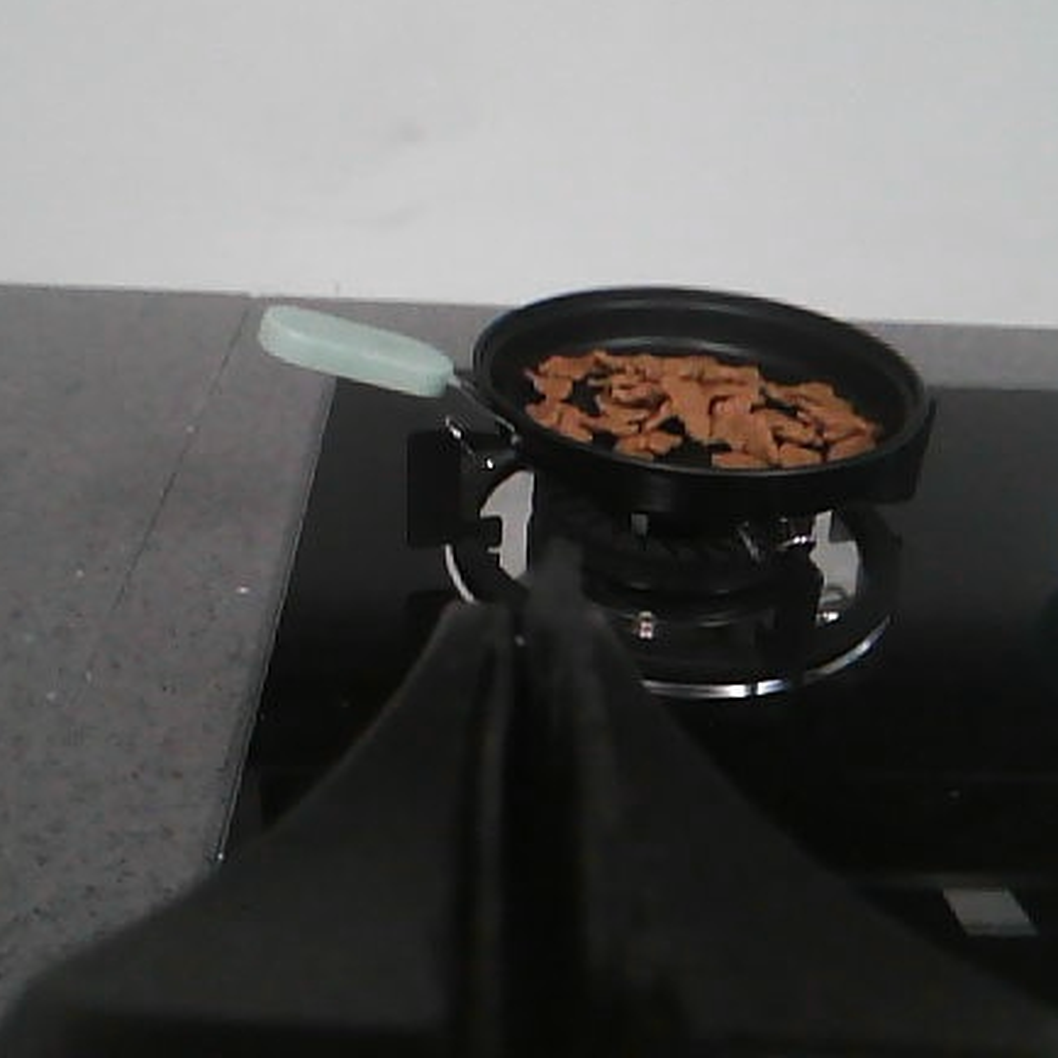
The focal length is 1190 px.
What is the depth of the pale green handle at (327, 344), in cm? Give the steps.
Real size ≈ 6.6 cm
Opposite edges: (258, 326), (456, 378)
Apparent size = √((456 - 258)² + (378 - 326)²) = 205 px
Distance from the camera = focal length × real size / apparent size = 1190 × 6.6 / 205 = 38.3 cm
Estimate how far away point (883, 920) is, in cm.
6.7
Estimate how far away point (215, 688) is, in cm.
40.1
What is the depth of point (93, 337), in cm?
63.8
